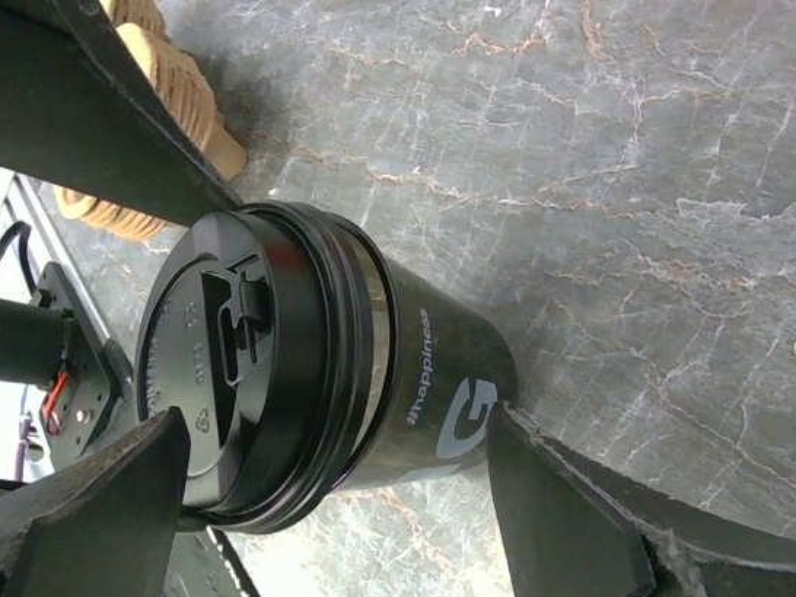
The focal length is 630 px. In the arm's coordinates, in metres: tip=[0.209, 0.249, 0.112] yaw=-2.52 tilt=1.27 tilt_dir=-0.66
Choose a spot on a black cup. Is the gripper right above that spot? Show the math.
Black cup: at (334, 374)
Where the gripper would land: (335, 422)
Error right in the image ≈ 0.005 m
Error up in the image ≈ 0.010 m
Image right, in the arm's axes = (cos(yaw), sin(yaw)) = (cos(-2.52), sin(-2.52)) = (-0.813, -0.582)
Image up, in the arm's axes = (-sin(yaw), cos(yaw)) = (0.582, -0.813)
Move = error right × image right + error up × image up = 0.005 × (-0.813, -0.582) + 0.010 × (0.582, -0.813) = (0.002, -0.011) m
Goal = tip + move = (0.209, 0.249) + (0.002, -0.011) = (0.211, 0.238) m
Length of the move = √(0.002² + (-0.011)²) = 0.011 m
Lined up (within 0.02 m)? 0.011 < 0.02, so yes
